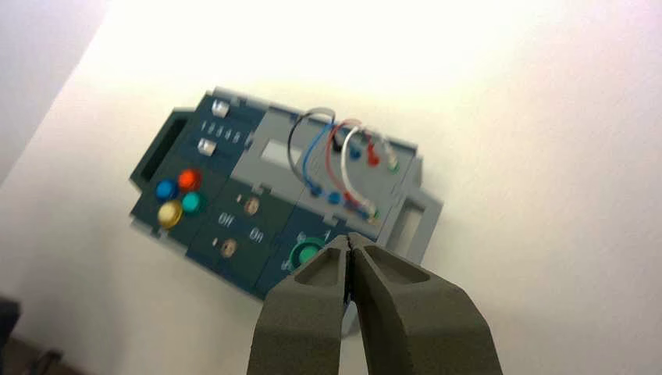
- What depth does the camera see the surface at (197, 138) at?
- 454 mm
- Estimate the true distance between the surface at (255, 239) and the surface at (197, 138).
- 177 mm
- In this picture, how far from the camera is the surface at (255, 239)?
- 376 mm
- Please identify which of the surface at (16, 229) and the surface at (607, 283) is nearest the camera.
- The surface at (607, 283)
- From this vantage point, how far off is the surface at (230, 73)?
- 602 mm
